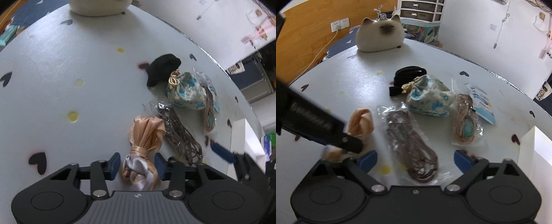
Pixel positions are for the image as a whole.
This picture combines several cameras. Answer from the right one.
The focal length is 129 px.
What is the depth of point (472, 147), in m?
0.20
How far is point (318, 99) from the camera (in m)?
0.22
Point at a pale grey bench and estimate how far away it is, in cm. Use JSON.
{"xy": [359, 83], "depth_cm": 26.2}
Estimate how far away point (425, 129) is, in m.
0.21
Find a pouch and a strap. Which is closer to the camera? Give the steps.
Pouch: pixel (429, 100), depth ~ 18.9 cm
Strap: pixel (409, 72), depth ~ 23.1 cm
Compare the depths: 18.9 < 23.1
Answer: pouch
